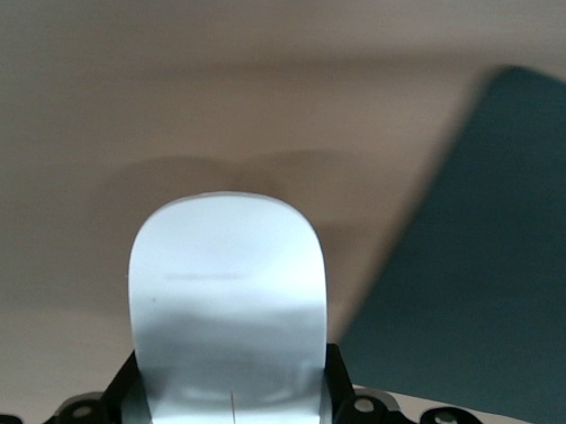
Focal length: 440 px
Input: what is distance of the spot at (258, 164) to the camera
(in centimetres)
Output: approx. 16.3cm
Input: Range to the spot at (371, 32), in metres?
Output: approx. 0.139m
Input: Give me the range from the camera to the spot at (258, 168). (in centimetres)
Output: approx. 16.4cm
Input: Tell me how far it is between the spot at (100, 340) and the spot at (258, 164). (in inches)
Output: approx. 4.8in
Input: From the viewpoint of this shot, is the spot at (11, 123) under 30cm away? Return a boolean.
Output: true
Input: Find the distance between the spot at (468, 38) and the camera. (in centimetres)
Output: approx. 14.1cm
